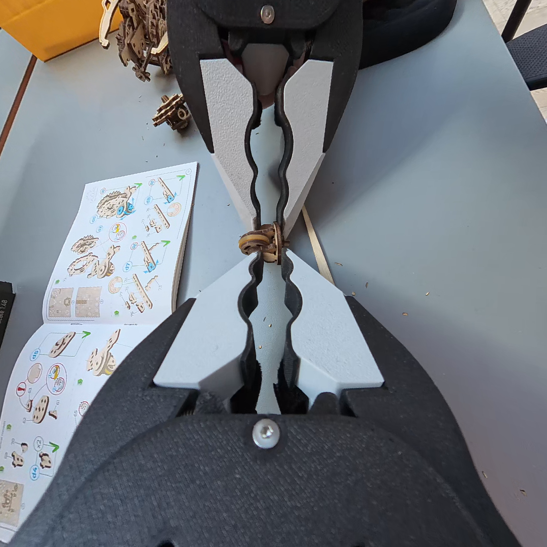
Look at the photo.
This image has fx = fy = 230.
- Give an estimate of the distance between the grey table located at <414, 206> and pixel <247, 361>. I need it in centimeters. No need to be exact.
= 15
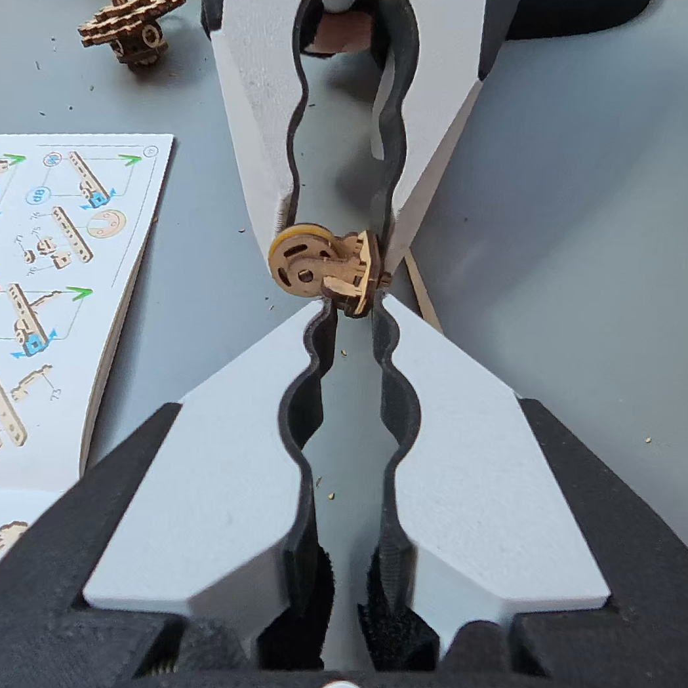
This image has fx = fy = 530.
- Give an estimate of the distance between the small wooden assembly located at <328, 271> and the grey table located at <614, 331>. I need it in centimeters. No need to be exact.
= 11
